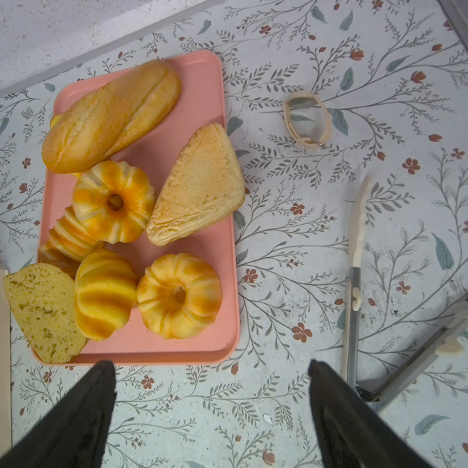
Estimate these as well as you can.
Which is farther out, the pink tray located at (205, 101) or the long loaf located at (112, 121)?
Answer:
The more distant is the pink tray.
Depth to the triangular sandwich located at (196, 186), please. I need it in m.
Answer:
The triangular sandwich located at (196, 186) sits about 0.283 m away.
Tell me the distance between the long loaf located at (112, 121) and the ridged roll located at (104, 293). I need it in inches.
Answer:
I get 7.3 in.
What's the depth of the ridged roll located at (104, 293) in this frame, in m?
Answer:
Depth: 0.261 m.
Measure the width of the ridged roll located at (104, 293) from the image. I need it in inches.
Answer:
About 2.4 in across.
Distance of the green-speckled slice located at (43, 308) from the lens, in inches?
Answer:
I'd estimate 11.8 in.
